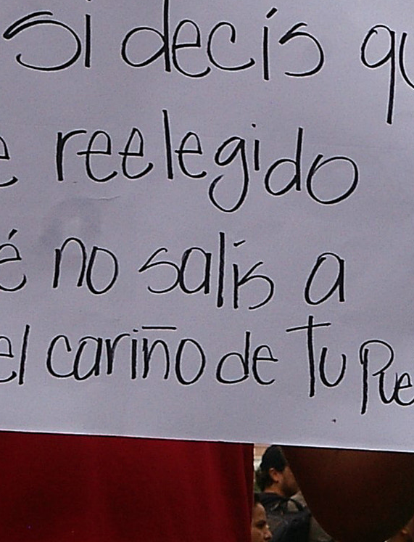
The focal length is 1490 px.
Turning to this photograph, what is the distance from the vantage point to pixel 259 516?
23.2 ft

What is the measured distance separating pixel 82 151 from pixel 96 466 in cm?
36

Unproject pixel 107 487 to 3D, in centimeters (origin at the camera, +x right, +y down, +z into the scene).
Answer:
(-11, 25, 170)

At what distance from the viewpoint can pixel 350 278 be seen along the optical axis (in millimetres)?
1774

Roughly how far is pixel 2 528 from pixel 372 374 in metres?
0.46

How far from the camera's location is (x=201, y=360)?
1729 millimetres

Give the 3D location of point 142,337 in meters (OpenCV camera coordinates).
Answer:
(-0.07, 0.08, 1.72)

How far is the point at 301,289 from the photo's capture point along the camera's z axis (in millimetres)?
1765

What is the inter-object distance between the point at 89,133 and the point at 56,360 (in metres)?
0.26

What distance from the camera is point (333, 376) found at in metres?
1.76

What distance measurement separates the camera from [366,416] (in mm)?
1765

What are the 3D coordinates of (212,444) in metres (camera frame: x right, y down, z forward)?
(0.01, 0.21, 1.80)

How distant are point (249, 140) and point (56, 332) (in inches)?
12.7

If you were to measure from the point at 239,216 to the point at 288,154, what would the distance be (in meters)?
0.09

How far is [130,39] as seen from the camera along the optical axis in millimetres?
1724

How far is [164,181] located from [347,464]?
424mm

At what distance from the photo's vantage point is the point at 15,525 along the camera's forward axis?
1651 millimetres

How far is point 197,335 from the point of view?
5.69 feet
